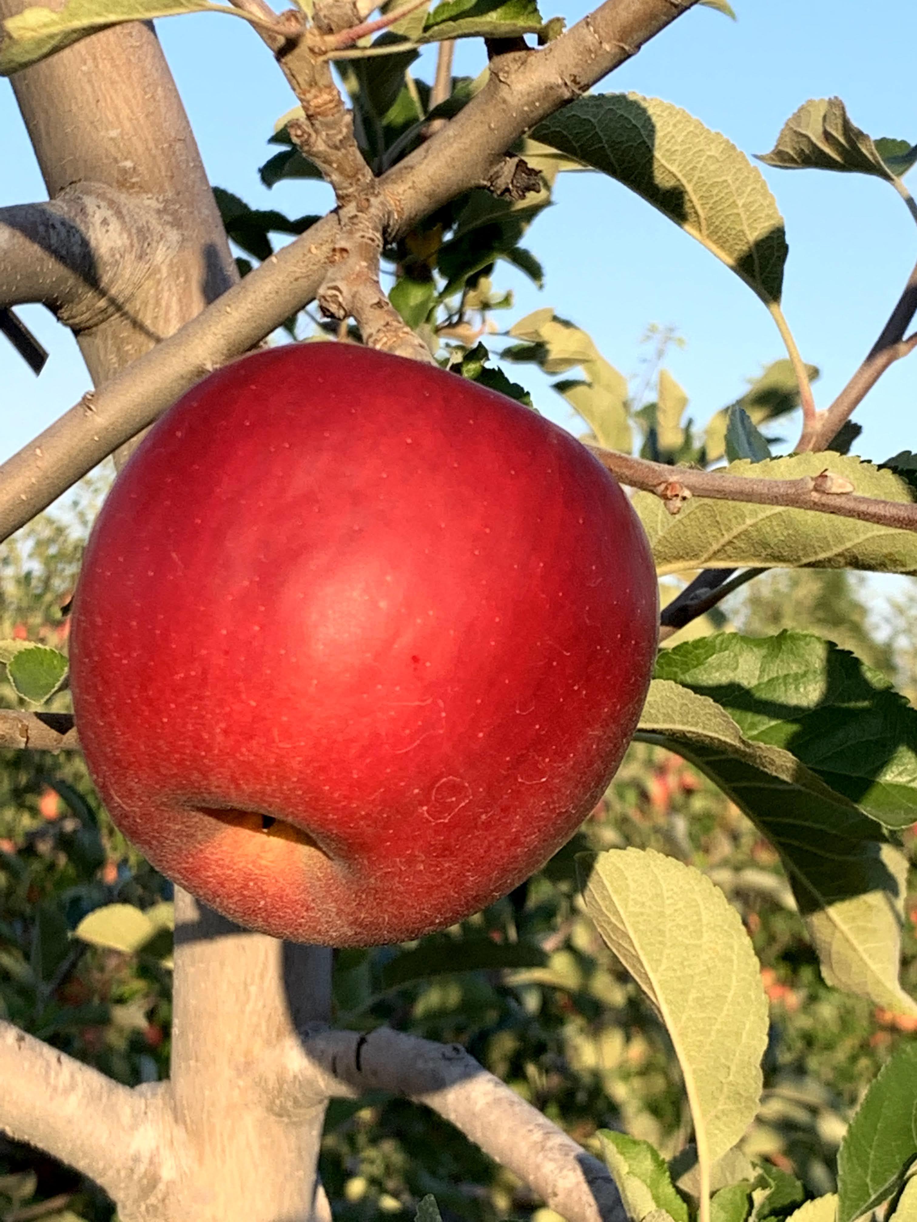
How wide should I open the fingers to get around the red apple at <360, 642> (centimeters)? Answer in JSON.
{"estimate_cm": 7.3}

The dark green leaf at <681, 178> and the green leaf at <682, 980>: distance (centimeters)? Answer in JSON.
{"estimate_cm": 13.8}

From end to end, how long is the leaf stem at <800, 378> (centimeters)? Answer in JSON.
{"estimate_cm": 2.7}

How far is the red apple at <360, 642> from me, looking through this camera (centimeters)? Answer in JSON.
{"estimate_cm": 23.5}

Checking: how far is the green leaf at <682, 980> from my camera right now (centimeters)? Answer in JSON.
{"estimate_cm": 30.2}

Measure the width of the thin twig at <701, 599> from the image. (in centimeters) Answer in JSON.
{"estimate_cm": 0.5}

